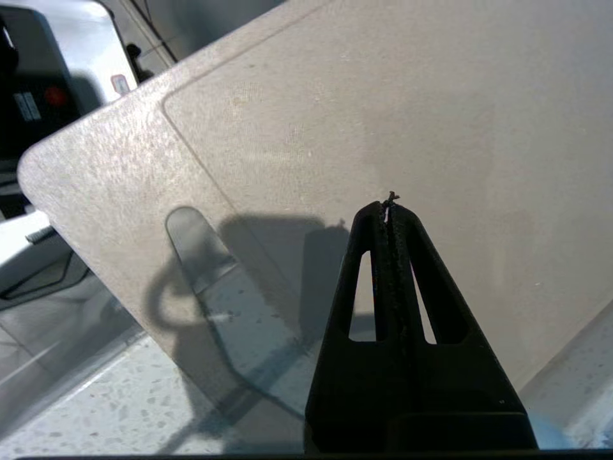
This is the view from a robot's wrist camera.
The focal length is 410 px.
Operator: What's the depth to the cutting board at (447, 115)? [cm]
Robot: 19.8 centimeters
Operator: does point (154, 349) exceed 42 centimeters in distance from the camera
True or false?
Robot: false
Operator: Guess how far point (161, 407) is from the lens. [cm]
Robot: 18.9 centimeters
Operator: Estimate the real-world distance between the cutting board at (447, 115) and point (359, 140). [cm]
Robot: 4.9 centimeters
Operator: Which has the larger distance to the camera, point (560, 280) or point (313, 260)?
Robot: point (560, 280)
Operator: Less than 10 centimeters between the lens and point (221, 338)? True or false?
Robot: false
